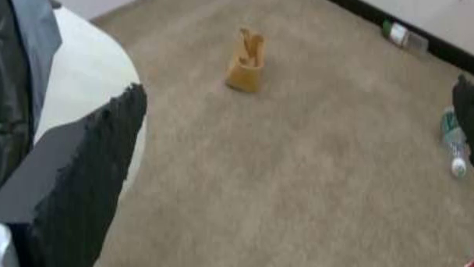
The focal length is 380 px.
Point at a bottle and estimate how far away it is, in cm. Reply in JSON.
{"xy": [458, 167], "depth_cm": 93.6}
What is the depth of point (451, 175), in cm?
96.0
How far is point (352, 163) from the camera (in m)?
0.935
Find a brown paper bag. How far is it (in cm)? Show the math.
Position in the image: (248, 60)
Edge pixels: (232, 56), (263, 64)
Apparent span = √((263 - 232)² + (64 - 56)²) = 32 px
Physical span ≈ 8.9 cm
Depth = focal length · physical span / apparent span = 380 · 8.9 / 32 = 105.7 cm
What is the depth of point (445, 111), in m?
1.150
